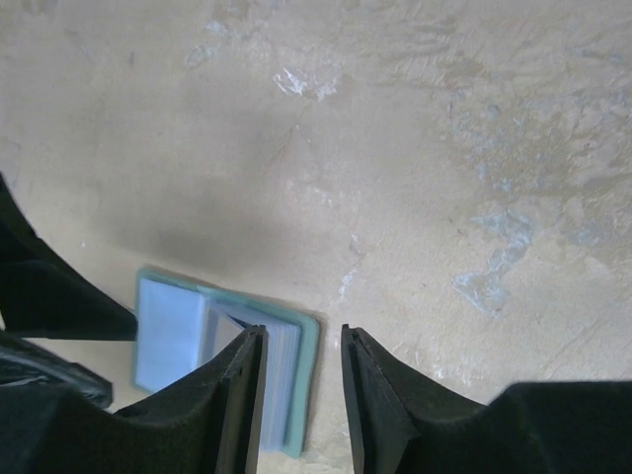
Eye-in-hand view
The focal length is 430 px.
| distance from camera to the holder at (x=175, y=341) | 329 mm |
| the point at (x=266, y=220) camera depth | 297 mm |
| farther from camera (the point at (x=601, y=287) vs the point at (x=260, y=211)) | The point at (x=260, y=211) |
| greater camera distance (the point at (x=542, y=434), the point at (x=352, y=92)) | The point at (x=352, y=92) |
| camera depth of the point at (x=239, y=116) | 299 mm |
